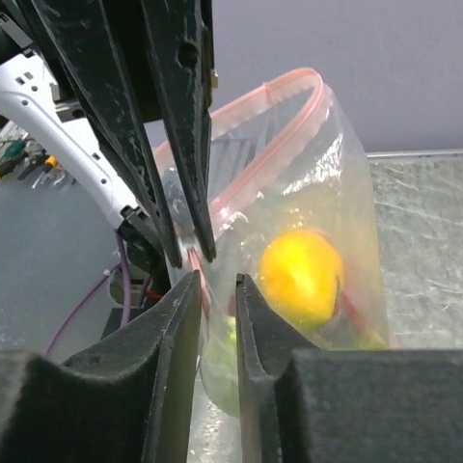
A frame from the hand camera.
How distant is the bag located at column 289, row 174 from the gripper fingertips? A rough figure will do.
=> about 7 centimeters
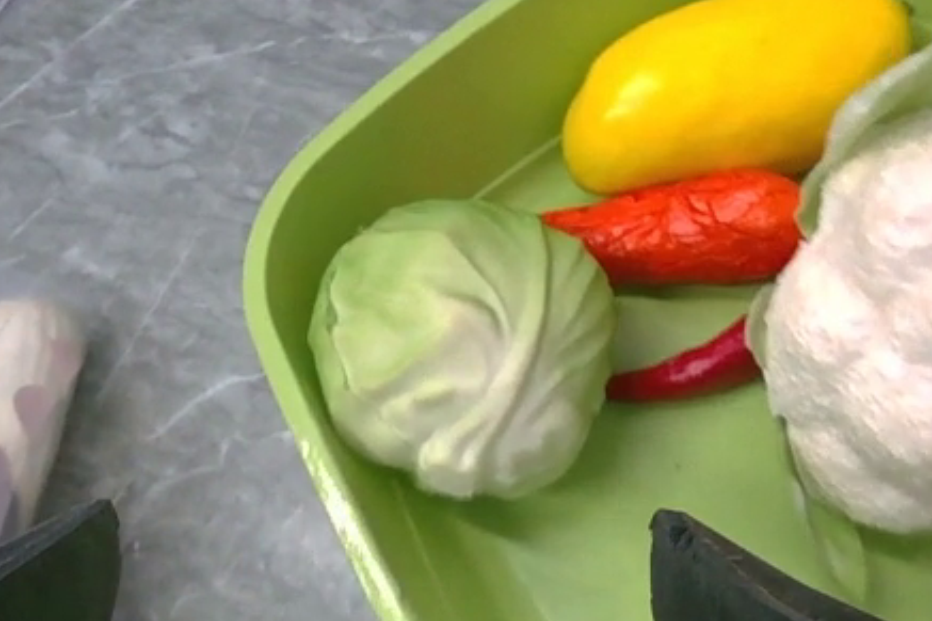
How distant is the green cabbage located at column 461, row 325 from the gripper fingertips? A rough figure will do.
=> about 12 centimeters
